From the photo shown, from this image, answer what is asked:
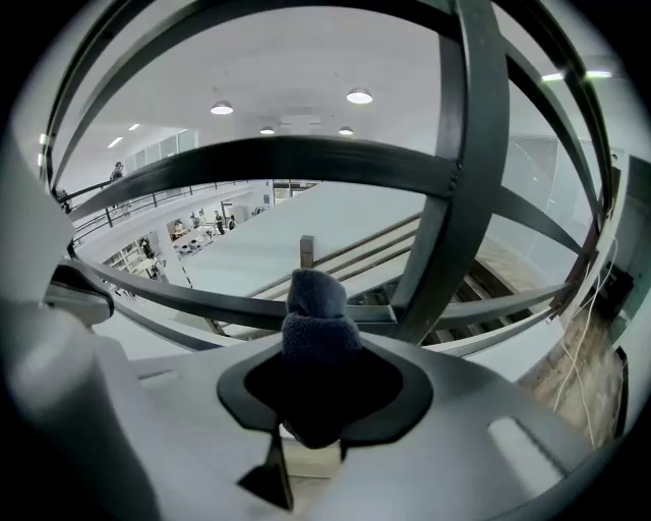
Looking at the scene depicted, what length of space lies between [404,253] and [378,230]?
44.7 cm

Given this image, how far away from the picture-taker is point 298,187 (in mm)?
7308

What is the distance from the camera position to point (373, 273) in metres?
1.87

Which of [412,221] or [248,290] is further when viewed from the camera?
[248,290]

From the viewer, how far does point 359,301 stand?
1960mm

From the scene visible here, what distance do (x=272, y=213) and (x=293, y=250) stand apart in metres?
0.50

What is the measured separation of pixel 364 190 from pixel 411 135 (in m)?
3.05

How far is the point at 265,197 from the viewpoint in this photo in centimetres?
729.4

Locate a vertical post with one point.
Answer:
(463, 172)

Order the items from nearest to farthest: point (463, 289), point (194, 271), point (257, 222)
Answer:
point (463, 289), point (257, 222), point (194, 271)

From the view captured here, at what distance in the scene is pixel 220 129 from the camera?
381.9cm

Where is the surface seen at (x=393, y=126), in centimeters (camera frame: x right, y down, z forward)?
(183.2, -374.4, 349.8)

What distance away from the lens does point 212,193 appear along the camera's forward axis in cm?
420.3

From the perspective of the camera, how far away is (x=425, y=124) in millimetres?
2272

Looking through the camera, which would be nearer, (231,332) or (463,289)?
(463,289)

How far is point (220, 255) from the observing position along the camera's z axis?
187.9 centimetres

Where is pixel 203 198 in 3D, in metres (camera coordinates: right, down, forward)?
(-3.885, -1.750, 3.804)

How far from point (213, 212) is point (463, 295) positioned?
34.764 feet

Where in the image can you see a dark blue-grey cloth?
(313, 309)
